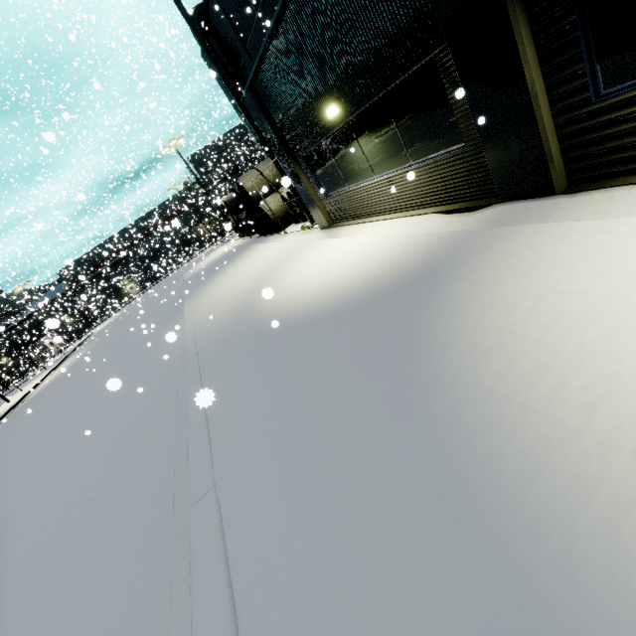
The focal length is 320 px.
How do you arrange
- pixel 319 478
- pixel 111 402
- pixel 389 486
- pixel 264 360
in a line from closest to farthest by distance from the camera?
pixel 389 486 < pixel 319 478 < pixel 264 360 < pixel 111 402

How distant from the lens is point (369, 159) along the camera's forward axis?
26.6ft

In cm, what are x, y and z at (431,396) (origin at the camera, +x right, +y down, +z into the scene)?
(102, 70, 284)

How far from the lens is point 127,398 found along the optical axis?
362 inches

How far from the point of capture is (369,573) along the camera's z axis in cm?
201

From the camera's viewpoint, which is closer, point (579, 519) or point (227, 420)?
point (579, 519)

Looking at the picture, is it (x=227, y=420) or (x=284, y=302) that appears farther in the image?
(x=284, y=302)

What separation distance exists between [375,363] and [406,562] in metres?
1.98

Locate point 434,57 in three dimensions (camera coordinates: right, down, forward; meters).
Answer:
(1.84, -4.11, 5.01)

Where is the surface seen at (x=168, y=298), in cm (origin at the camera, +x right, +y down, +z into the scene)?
(-1207, -156, 2566)

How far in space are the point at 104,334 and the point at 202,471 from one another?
3540cm

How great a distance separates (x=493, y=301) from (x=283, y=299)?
493 cm

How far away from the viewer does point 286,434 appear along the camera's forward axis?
3529mm

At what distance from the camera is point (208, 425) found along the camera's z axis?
4.68 m

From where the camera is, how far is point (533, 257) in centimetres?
358

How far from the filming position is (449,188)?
6.48 meters

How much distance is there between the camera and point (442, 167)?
6277mm

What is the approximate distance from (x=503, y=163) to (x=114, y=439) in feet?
30.7

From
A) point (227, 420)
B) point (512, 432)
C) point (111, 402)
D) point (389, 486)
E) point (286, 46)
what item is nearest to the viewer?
point (512, 432)

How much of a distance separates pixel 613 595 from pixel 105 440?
8.86m

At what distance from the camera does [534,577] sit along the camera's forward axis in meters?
1.59

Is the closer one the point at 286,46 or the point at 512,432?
the point at 512,432

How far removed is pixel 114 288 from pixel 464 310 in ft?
233
